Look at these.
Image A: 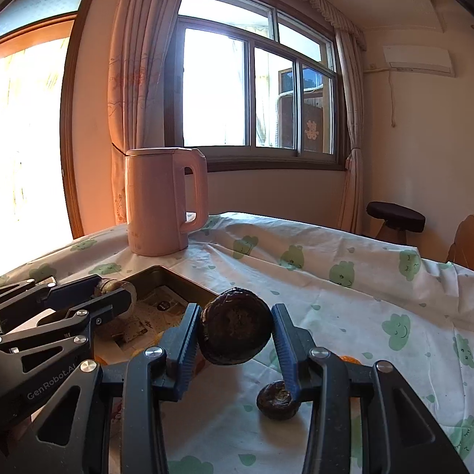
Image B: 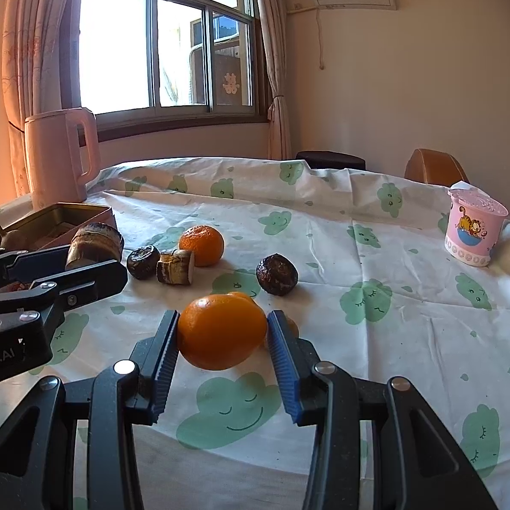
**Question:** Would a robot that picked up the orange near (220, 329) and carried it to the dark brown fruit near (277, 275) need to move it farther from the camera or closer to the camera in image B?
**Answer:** farther

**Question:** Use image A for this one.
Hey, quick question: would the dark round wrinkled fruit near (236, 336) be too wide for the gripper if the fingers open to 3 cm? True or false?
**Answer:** true

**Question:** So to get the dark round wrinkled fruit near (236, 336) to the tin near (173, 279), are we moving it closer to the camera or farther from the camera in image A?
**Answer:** farther

